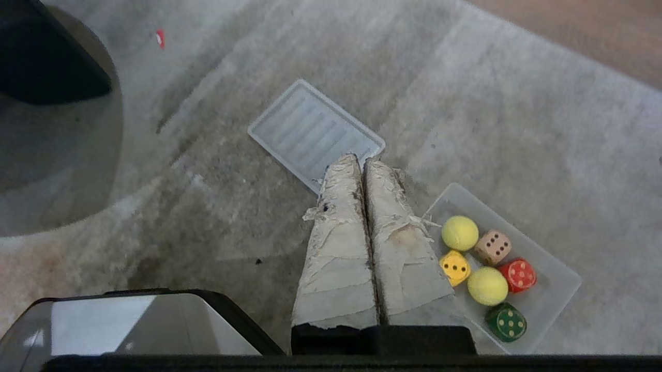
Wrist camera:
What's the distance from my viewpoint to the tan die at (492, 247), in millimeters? 587mm
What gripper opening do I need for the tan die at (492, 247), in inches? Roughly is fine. 2in
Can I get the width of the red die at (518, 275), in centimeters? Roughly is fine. 5cm
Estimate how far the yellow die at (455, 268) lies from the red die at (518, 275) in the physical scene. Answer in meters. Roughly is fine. 0.11m
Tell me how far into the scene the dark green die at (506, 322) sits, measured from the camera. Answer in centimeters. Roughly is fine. 55cm
